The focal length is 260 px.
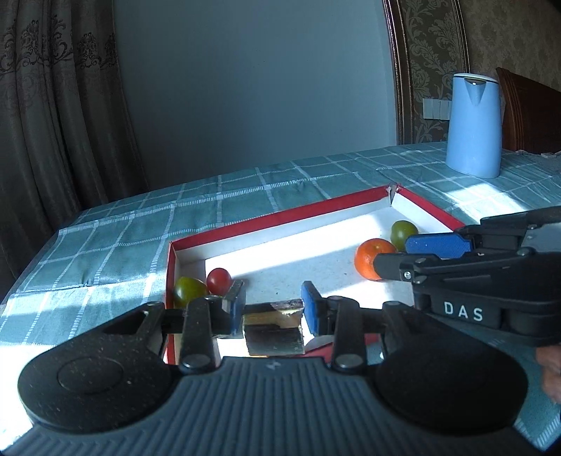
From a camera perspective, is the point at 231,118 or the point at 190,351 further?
the point at 231,118

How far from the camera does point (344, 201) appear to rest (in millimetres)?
341

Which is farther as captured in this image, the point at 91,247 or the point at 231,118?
the point at 231,118

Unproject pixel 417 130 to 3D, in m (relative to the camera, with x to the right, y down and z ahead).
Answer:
(0.607, -0.391, 0.942)

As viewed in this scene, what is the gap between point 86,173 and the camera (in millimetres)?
780

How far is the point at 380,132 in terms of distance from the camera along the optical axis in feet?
3.450

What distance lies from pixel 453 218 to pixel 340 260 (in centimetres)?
15.0

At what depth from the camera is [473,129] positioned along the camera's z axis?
417 mm

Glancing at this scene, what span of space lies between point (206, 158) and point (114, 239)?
85.9 centimetres

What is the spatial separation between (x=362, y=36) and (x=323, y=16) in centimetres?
18.4

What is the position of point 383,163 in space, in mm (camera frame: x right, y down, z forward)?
(249, -134, 551)

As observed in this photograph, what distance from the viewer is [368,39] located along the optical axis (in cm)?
85.9

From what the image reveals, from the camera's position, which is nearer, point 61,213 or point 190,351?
point 190,351

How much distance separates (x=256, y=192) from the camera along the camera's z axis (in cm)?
48.3

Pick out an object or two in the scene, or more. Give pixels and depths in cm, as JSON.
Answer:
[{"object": "tall blue kettle", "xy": [473, 126], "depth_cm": 41.5}]

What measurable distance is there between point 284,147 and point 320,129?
184 millimetres

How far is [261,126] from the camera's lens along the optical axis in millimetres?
1100

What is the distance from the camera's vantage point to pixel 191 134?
1127mm
